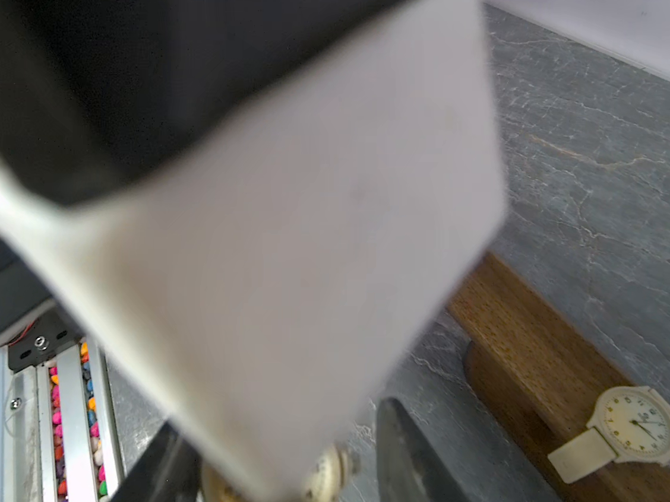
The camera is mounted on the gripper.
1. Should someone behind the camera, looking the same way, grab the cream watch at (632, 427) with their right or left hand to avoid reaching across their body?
Right
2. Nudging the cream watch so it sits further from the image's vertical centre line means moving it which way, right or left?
Right
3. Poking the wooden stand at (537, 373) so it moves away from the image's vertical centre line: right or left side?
Left
